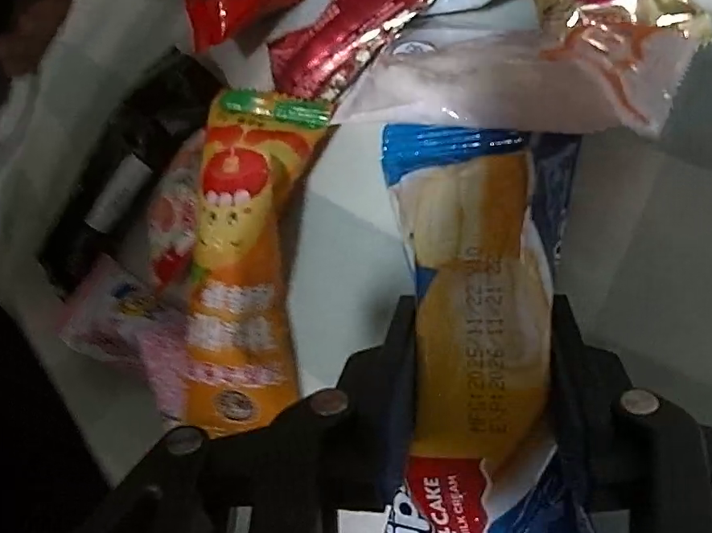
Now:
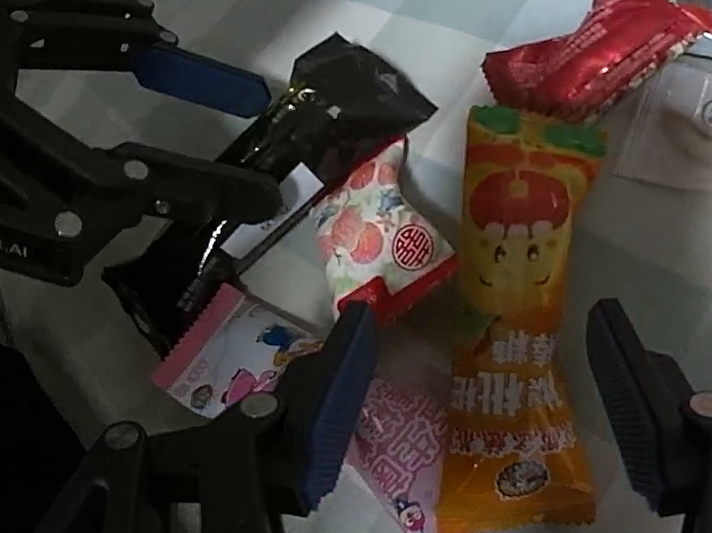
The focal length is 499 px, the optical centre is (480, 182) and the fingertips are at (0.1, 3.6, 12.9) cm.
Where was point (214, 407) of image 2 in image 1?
[85, 348]
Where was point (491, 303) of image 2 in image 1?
[205, 259]
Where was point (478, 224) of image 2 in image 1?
[204, 195]
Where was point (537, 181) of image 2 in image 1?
[245, 156]
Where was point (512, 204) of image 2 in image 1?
[224, 177]
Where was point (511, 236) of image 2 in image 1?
[221, 204]
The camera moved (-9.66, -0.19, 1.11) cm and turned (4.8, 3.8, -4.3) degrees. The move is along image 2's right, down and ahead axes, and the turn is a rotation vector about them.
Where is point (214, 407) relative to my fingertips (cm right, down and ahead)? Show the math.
Match in image 1: (85, 348)
Lens distortion: too large to triangulate
Depth: about 13.0 cm
Right of the camera: about -8.4 cm
Down from the camera: about 7.2 cm
Offset = (right, down, depth) - fingertips = (-8.4, 7.2, 13.0) - (0.1, 3.6, 12.9) = (-8.5, 3.6, 0.1) cm
Between the fingers? no
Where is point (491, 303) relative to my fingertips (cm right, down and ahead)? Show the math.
Match in image 1: (205, 259)
Lens distortion: too large to triangulate
Depth: about 12.2 cm
Right of the camera = (x - centre x) * depth / focal length = (491 - 480) * 12.2 / 499 = 0.3 cm
Down from the camera = (y - centre y) * depth / focal length = (303 - 182) * 12.2 / 499 = 3.0 cm
Offset = (right, down, depth) - fingertips = (0.3, 3.0, 12.2) - (0.1, 3.6, 12.9) = (0.2, -0.6, -0.7) cm
Between the fingers? yes
